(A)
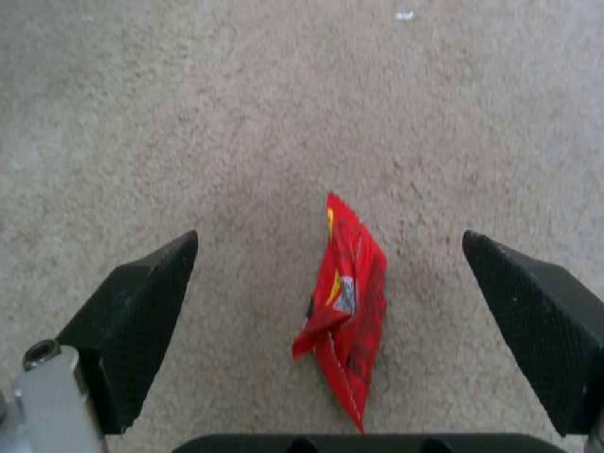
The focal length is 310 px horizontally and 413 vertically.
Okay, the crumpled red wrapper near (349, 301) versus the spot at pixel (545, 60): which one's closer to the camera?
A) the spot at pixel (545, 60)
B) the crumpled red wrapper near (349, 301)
B

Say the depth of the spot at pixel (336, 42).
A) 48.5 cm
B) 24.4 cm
B

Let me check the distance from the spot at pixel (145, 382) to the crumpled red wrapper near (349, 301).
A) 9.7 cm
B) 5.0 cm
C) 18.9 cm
A

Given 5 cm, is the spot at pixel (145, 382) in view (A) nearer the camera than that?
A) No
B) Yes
A

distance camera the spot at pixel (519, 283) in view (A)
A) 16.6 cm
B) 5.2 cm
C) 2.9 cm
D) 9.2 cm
D

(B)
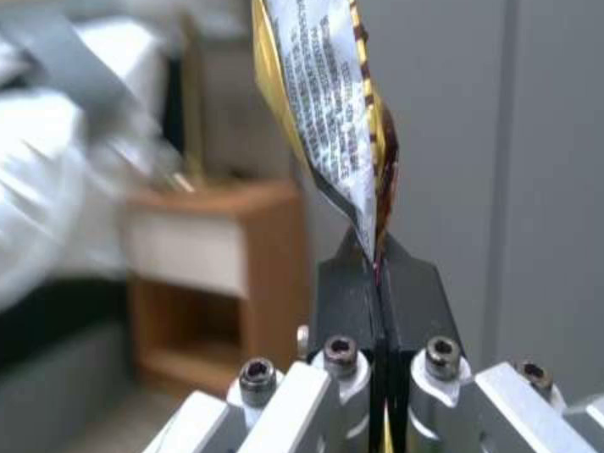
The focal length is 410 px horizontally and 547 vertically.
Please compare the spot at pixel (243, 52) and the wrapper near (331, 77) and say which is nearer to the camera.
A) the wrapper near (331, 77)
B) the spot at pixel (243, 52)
A

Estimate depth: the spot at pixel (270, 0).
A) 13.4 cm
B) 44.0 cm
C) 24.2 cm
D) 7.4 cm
A

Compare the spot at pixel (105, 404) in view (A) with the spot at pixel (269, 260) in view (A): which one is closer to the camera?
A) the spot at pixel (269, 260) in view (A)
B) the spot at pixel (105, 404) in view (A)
B

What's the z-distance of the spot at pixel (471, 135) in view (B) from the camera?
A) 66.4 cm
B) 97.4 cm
A

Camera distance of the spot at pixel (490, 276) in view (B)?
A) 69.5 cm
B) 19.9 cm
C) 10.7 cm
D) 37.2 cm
A

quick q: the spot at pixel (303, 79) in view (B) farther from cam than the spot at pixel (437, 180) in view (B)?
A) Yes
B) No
B

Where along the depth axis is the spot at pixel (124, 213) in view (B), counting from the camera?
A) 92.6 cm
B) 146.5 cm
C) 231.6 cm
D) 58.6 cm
A

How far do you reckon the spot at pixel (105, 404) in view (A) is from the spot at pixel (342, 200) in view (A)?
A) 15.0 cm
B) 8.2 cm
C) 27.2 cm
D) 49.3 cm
A

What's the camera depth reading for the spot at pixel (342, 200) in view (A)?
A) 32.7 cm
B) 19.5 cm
B

